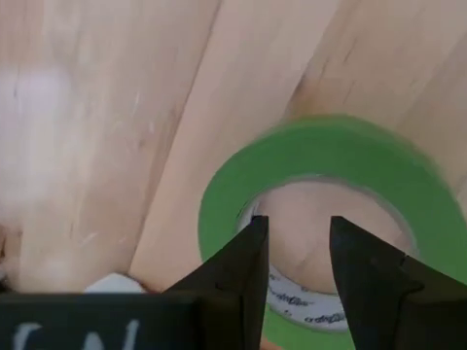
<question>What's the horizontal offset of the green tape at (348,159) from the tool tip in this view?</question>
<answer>1.8 centimetres to the right.</answer>
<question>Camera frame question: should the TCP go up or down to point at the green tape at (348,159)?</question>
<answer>Up.</answer>
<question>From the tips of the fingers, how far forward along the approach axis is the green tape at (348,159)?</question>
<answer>About 1.6 centimetres.</answer>
